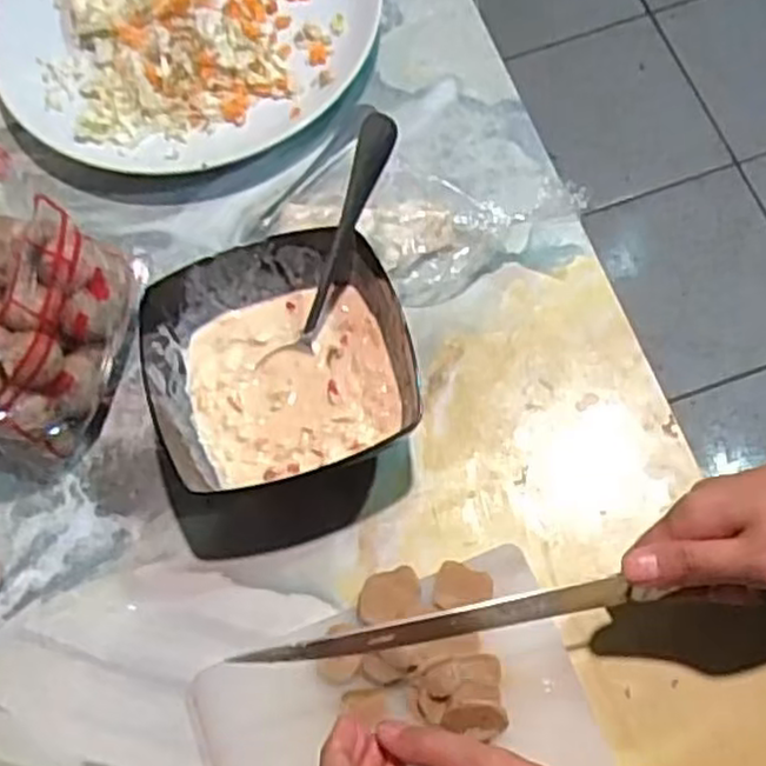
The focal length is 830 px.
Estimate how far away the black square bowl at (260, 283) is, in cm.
47.5
